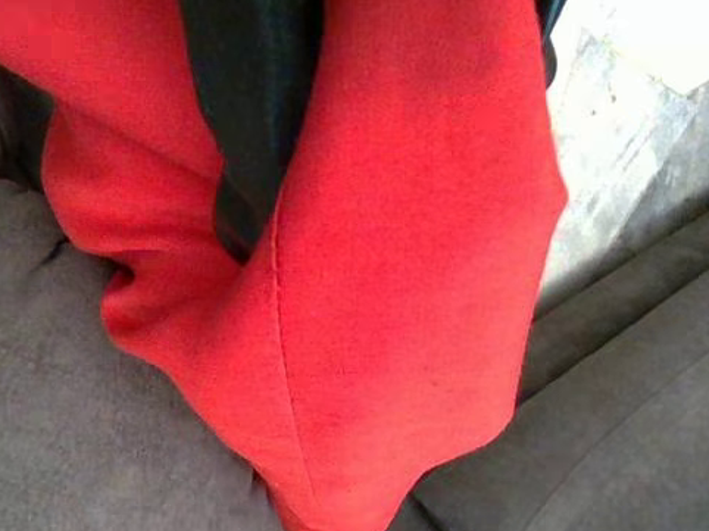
Q1. Where along the depth axis is the surface at <234, 486>, counting from the camera (centimeters)? No need to be exact. Say it as you would aloud.
A1. twenty centimetres

Q2. Where along the depth axis is the surface at <580, 268>, counting from the camera (centimeters)? No need to be exact. Say it as you would aloud.
A2. one hundred twenty-two centimetres

Q3. Where along the depth axis is the surface at <605, 309>, counting from the camera (centimeters)? No need to be exact. Say it as you would aloud.
A3. one hundred four centimetres

